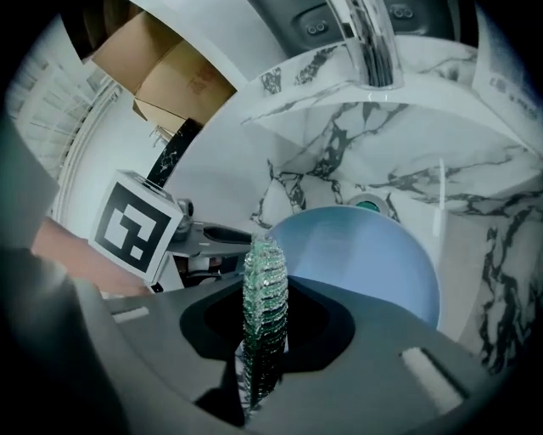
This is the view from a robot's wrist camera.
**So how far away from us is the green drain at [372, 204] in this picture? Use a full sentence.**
From the lens, the green drain at [372, 204] is about 154 millimetres away.

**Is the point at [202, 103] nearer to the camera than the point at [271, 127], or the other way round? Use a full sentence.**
Of the two, the point at [271, 127] and the point at [202, 103], the one nearest the camera is the point at [271, 127].

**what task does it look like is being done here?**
It looks like dishes are being washed or handled at a sink.

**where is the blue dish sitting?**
In a white sink with dark marble veining

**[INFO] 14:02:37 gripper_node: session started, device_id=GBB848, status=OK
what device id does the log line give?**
The device id is GBB848.

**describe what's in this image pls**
A wrist or hand-held gripper camera looks into a marble-patterned sink with a light blue round dish in it, with a clear ridged object between the jaws, a faucet at the top and a cube with a black-and-white marker at the left.

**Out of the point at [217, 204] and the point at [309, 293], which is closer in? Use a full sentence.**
Of the point at [217, 204] and the point at [309, 293], the camera is closer to the point at [309, 293].

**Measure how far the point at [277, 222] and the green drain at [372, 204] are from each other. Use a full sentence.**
The estimated distance from the green drain at [372, 204] to the point at [277, 222] is 153 millimetres.

